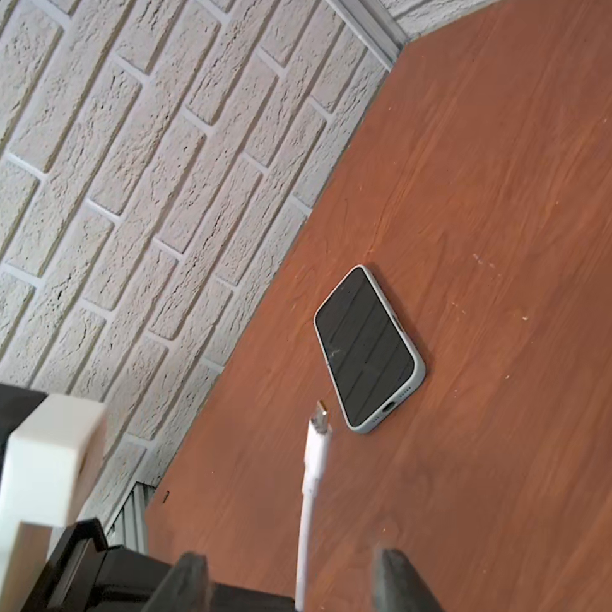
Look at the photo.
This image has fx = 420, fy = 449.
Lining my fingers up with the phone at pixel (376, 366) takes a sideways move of 6 cm to the right.
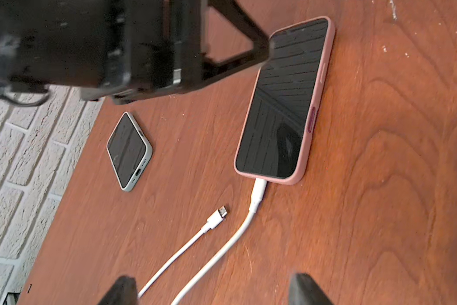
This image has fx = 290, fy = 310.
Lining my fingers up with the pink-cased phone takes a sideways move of 6 cm to the right.
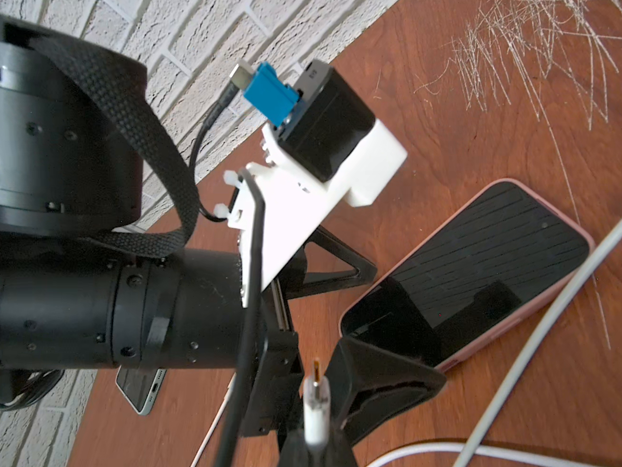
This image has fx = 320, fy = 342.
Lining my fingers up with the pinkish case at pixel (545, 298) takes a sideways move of 12 cm to the right.
